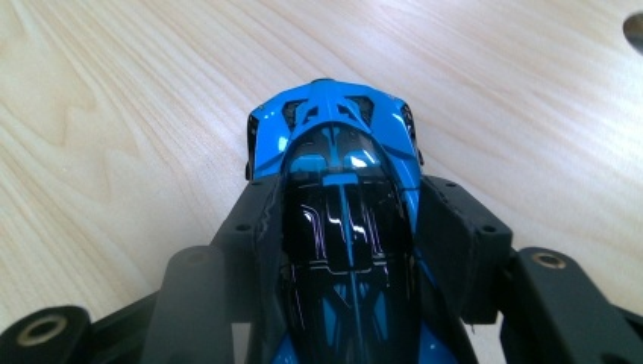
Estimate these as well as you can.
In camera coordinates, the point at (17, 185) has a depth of 14.3 cm.
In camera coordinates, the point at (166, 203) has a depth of 14.0 cm.
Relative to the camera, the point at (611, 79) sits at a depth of 17.4 cm.
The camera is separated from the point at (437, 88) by 17.0 cm.
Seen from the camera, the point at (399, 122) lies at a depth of 11.6 cm.
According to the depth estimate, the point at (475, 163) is 15.1 cm from the camera.
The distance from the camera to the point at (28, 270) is 12.7 cm.
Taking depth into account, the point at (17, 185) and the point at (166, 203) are 6.8 cm apart.
